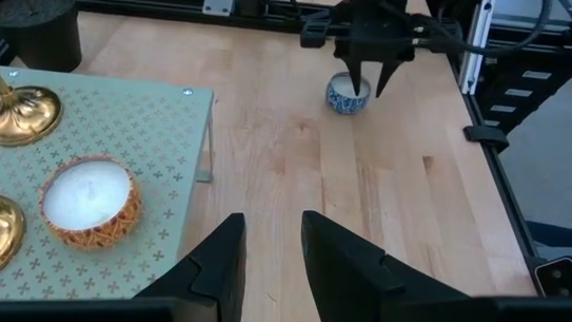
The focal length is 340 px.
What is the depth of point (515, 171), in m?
1.419
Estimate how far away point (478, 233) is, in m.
0.401
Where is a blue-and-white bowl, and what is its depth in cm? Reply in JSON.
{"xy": [347, 102], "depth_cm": 48.1}
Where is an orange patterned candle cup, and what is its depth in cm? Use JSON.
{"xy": [92, 197], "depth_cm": 21.8}
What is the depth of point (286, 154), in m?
0.454
